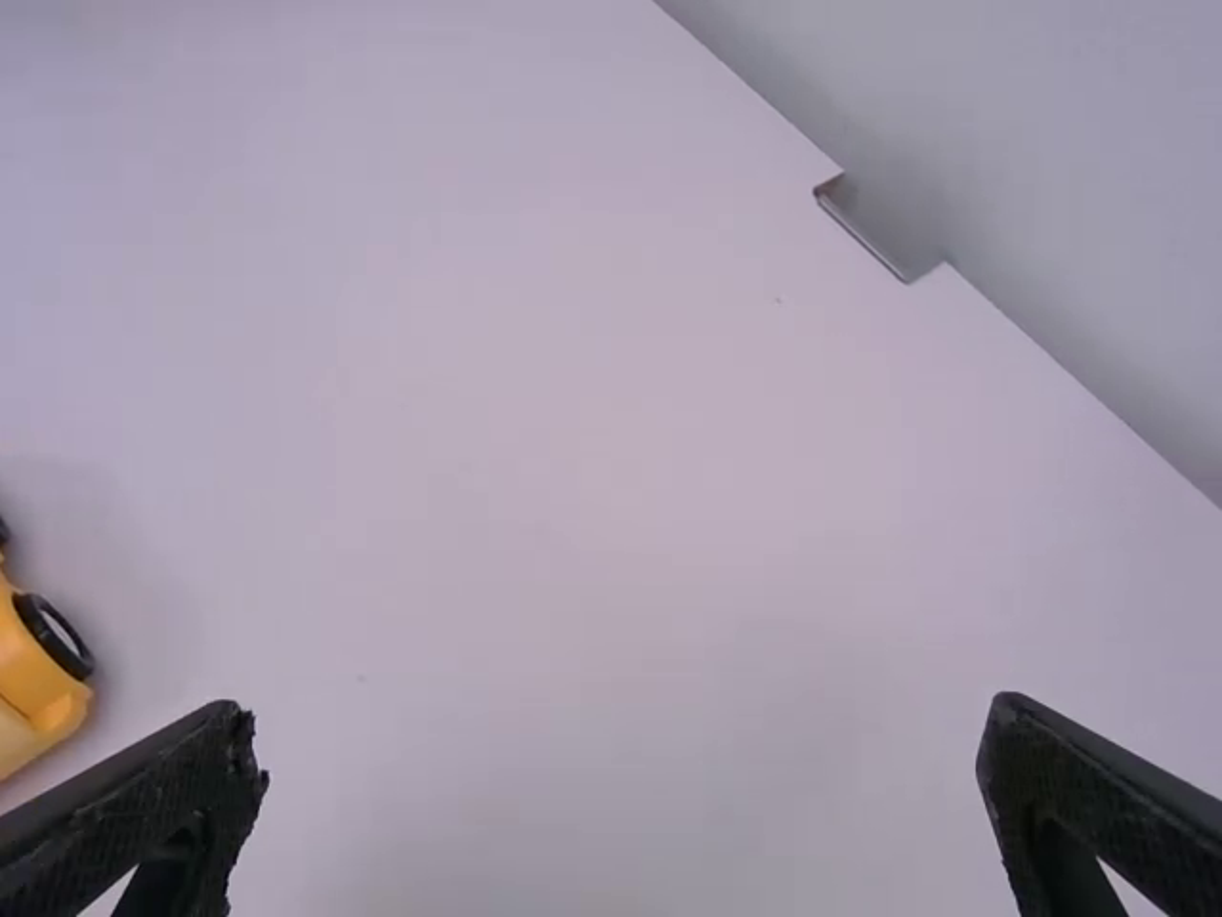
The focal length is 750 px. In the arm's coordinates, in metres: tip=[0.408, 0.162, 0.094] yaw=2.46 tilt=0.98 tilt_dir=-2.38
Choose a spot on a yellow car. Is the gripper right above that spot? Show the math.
Yellow car: pixel (44, 654)
Where the gripper would land: (529, 823)
Offset right in the picture ≈ -0.126 m
Offset up in the picture ≈ 0.036 m
Picture right, in the arm's axes = (cos(yaw), sin(yaw)) = (cos(2.46), sin(2.46)) = (-0.777, 0.630)
Picture up, in the arm's axes = (-sin(yaw), cos(yaw)) = (-0.630, -0.777)
Move = offset right × picture right + offset up × picture up = -0.126 × (-0.777, 0.630) + 0.036 × (-0.630, -0.777) = (0.075, -0.107) m
Goal = tip + move = (0.408, 0.162) + (0.075, -0.107) = (0.483, 0.055) m
Distance to move = √(0.075² + (-0.107)²) = 0.131 m
Lined up (within 0.02 m)? 0.131 ≥ 0.02, so no
